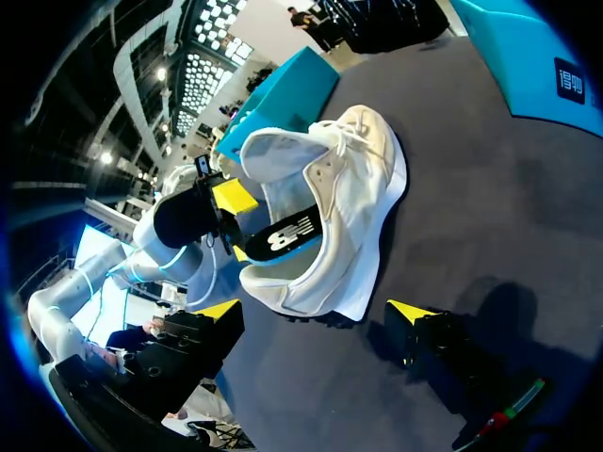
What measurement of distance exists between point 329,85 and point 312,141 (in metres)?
0.441

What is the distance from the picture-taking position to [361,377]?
0.165m

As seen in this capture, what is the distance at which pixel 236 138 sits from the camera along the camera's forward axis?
0.473 meters

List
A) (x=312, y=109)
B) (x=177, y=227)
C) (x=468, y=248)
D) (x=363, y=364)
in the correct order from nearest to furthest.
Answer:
(x=468, y=248)
(x=363, y=364)
(x=177, y=227)
(x=312, y=109)

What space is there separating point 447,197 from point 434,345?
0.169 metres

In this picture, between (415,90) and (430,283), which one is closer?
(430,283)

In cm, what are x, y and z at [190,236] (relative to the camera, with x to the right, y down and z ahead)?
(-15.7, 0.7, 21.6)

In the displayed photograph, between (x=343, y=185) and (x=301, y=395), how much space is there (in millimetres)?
266

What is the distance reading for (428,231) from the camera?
0.178 meters

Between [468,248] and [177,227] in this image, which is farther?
[177,227]

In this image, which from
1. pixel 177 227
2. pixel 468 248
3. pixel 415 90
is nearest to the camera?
pixel 468 248

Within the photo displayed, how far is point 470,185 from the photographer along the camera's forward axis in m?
0.154

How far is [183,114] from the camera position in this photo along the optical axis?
201.89 inches

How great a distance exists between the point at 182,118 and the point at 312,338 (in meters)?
8.187

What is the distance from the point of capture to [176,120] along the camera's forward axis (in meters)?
5.125

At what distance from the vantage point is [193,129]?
18.085 ft

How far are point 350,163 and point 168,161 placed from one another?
7.829 m

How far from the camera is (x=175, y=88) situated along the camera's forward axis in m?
4.330

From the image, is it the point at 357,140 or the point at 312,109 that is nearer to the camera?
the point at 357,140

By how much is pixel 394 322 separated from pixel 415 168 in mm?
190

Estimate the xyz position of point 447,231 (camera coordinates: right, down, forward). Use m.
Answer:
(0.129, 0.000, 0.163)

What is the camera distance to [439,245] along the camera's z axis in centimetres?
16.4

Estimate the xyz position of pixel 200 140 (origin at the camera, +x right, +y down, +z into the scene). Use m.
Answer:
(-4.115, -3.258, 5.711)
